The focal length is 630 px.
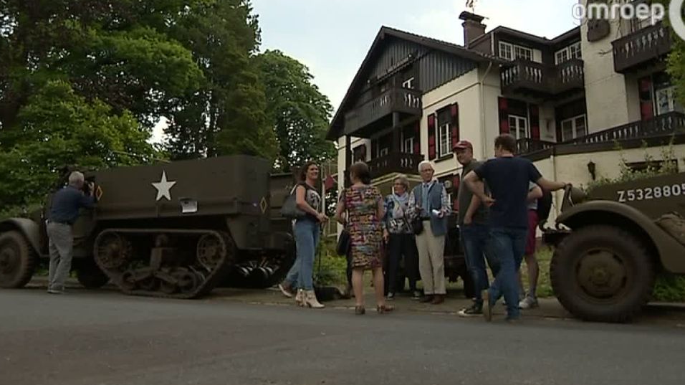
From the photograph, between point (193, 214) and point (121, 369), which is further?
point (193, 214)

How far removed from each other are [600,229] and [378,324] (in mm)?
1967

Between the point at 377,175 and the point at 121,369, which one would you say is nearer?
the point at 121,369

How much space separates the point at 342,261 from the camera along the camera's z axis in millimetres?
10656

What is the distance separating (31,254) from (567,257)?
9083 millimetres

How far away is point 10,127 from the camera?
18.4 meters

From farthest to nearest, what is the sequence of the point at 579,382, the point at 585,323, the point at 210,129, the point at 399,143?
the point at 210,129 > the point at 399,143 > the point at 585,323 > the point at 579,382

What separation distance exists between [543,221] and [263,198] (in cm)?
411

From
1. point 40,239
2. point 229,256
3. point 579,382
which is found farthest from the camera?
point 40,239

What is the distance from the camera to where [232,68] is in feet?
125

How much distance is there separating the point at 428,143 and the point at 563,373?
2684cm

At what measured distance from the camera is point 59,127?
16.7m

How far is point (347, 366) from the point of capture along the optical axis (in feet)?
12.1

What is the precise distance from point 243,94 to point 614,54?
818 inches

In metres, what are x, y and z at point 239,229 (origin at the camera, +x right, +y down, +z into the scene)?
(-1.43, 0.52, 8.85)

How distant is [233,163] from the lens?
9.03m

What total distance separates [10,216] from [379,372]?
43.6 feet

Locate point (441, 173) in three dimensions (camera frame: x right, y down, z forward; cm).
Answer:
(421, -80, 2699)

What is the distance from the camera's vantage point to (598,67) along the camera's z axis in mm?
24103

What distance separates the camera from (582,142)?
73.9ft

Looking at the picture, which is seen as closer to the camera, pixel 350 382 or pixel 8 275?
pixel 350 382

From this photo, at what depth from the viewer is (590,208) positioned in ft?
14.9

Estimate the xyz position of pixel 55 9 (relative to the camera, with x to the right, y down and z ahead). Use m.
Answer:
(-8.82, -5.62, 19.61)
